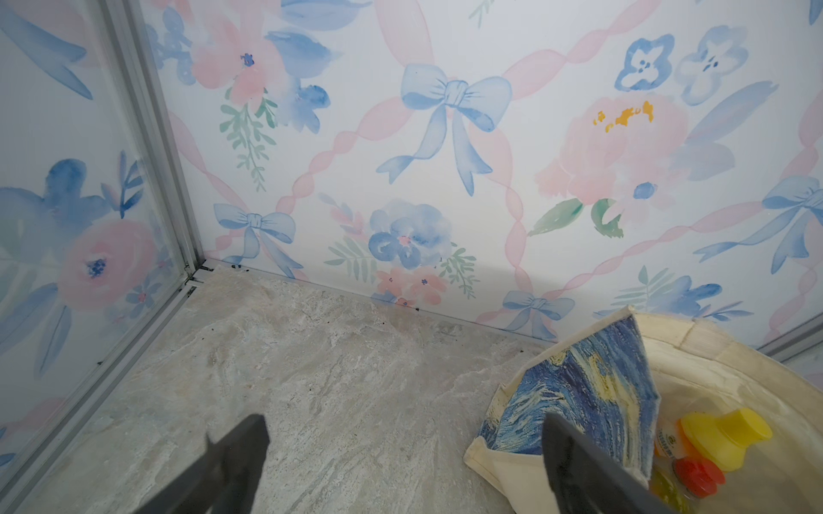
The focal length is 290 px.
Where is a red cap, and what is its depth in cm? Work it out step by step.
Location: (698, 472)
Endpoints: (685, 486), (712, 462)
Apparent span = √((712 − 685)² + (486 − 462)²) = 36 px
Physical span ≈ 3.5 cm
Depth = focal length × physical span ÷ apparent span = 290 × 3.5 ÷ 36 = 28.2 cm
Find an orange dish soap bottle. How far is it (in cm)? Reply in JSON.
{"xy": [701, 434], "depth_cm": 31.0}
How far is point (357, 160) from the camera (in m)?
0.440
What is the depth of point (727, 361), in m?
0.295
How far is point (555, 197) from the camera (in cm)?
45.8
